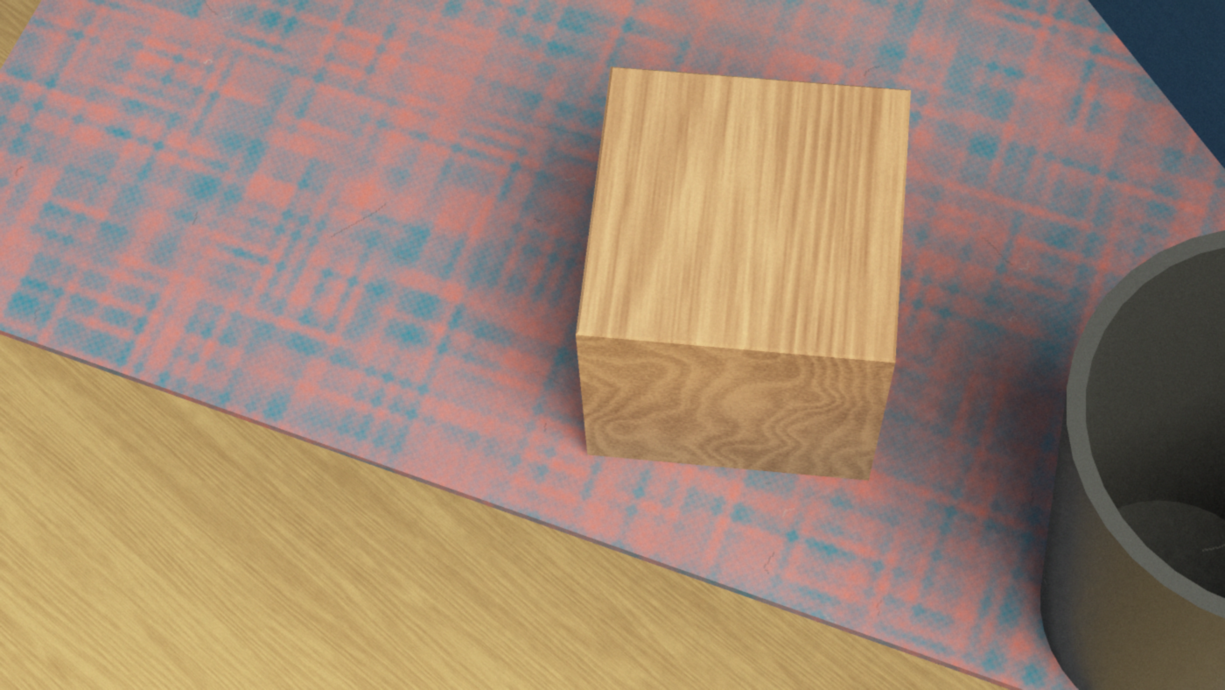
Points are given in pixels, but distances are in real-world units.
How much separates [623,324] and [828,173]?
49 millimetres

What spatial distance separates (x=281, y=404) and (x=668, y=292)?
99mm

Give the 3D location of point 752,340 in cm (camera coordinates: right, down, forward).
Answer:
(2.5, -0.1, 37.2)

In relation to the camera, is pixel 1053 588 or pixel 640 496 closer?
pixel 1053 588

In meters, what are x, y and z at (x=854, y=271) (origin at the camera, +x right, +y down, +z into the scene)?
(0.044, -0.013, 0.377)

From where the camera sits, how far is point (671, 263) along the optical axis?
0.379 meters

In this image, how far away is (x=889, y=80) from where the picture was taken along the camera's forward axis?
0.461 m

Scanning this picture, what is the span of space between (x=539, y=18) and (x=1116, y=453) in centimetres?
16.7

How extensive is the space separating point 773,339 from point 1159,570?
3.38 inches

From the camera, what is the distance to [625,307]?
375mm

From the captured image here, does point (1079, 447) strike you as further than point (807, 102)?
No

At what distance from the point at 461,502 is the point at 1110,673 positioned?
0.844m

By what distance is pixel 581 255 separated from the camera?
0.445m

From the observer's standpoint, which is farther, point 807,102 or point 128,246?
point 128,246

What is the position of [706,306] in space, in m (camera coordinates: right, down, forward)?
(0.017, -0.007, 0.375)

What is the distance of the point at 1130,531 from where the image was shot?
0.318 metres

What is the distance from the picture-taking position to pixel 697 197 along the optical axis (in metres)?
0.385

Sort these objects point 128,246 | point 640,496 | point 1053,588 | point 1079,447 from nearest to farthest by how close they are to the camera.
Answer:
point 1079,447 < point 1053,588 < point 640,496 < point 128,246

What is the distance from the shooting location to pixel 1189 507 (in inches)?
16.23

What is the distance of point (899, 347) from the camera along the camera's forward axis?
0.433 metres

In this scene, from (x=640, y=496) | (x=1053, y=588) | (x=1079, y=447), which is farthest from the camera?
(x=640, y=496)

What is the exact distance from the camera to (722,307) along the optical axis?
375 mm

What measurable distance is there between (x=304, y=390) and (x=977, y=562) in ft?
0.465
